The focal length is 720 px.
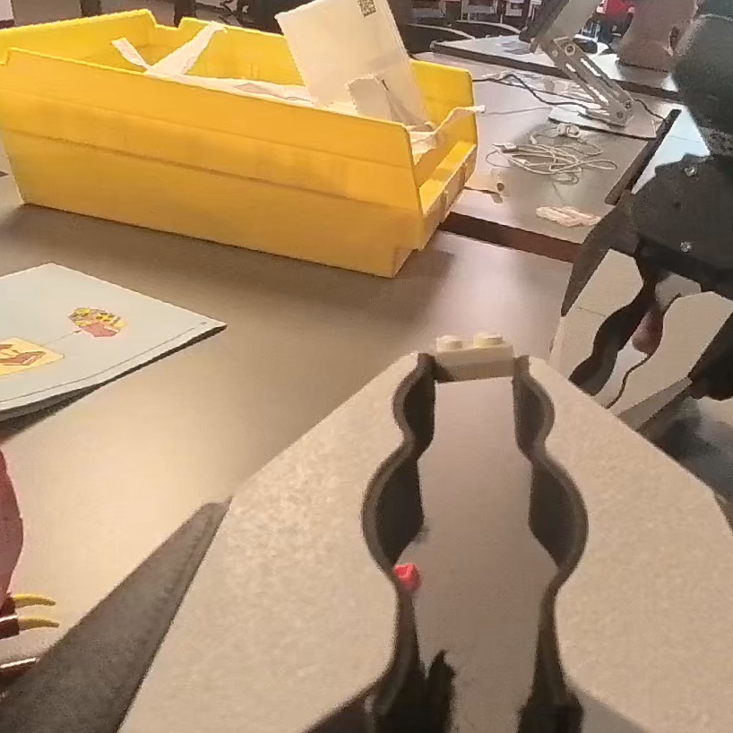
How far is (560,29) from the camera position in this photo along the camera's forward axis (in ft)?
3.521

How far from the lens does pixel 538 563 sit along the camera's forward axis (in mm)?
256

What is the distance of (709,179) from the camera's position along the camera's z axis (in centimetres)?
32.3

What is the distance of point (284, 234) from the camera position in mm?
507

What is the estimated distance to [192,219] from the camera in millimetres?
523

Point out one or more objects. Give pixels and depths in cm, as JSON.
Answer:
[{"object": "small white two-stud brick", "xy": [474, 357], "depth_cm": 13.9}]

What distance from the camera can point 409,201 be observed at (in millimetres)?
462

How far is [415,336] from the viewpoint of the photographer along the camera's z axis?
1.392ft

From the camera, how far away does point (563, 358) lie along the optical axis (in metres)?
0.321
